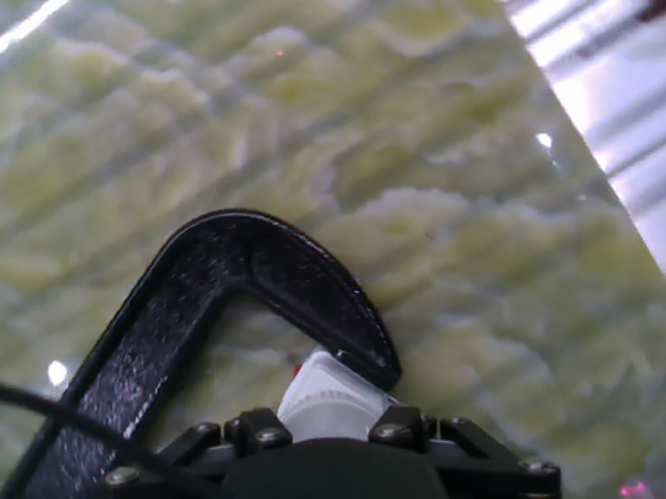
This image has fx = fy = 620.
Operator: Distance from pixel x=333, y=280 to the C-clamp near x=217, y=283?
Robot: Looks like 6.0 cm.
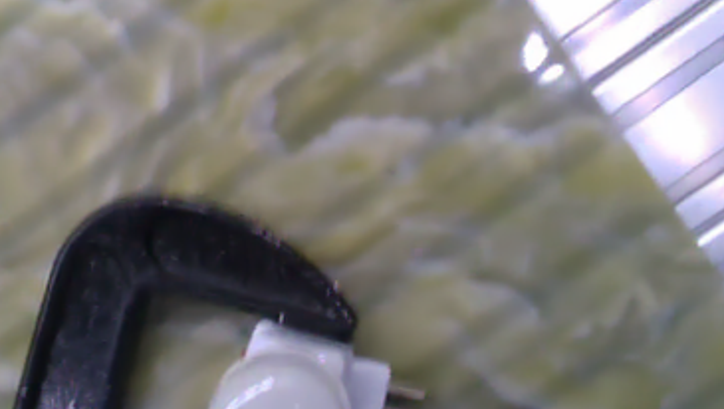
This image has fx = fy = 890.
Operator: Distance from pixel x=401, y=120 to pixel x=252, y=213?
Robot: Looks like 7.9 cm.
